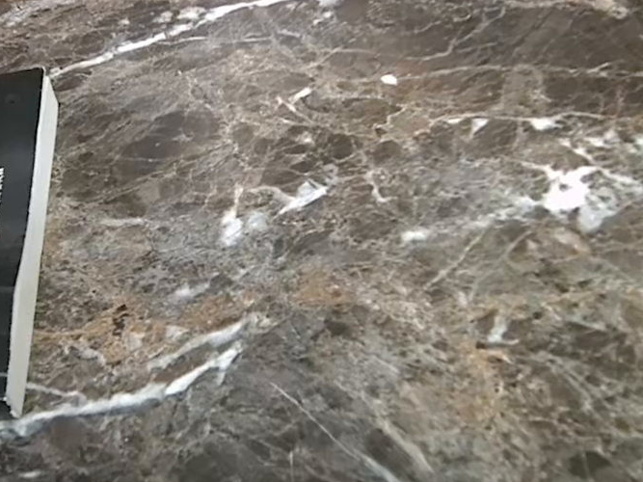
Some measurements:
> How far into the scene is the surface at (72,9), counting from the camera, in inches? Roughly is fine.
13 in.
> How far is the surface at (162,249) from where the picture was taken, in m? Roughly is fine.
0.23 m.
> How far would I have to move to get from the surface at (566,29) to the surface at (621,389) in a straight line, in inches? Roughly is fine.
6 in.
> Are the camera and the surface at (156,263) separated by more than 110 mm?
Yes.
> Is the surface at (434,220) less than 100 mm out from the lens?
No.
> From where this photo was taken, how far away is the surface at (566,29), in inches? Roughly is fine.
12 in.
